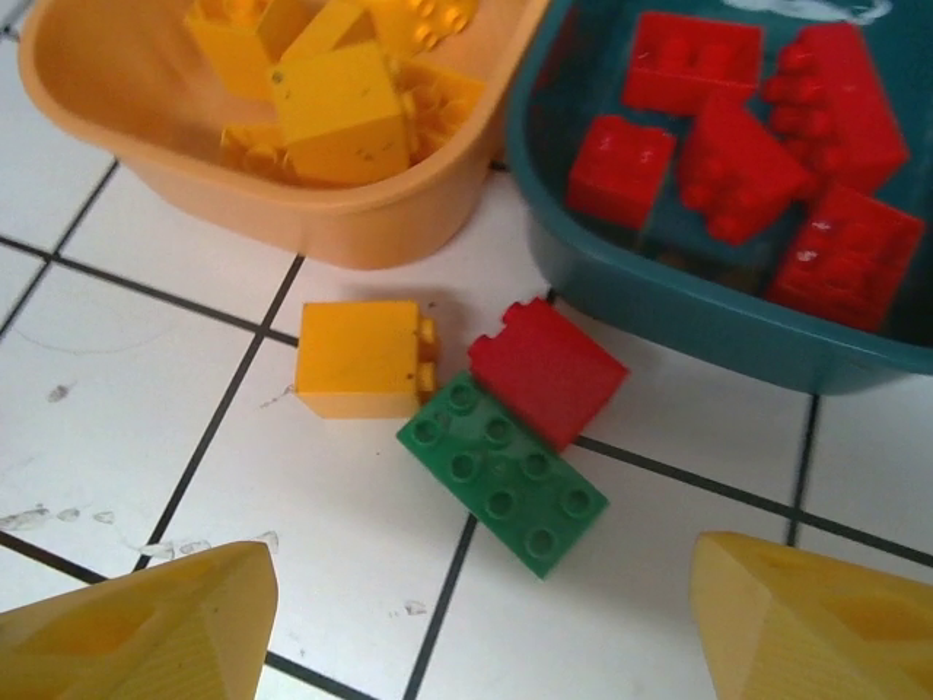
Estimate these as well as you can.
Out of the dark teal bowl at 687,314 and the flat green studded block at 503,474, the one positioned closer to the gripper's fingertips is the flat green studded block.
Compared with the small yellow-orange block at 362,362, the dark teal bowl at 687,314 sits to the right in the photo.
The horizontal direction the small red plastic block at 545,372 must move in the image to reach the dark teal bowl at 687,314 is right.
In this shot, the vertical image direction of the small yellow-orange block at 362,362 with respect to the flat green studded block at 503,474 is up.
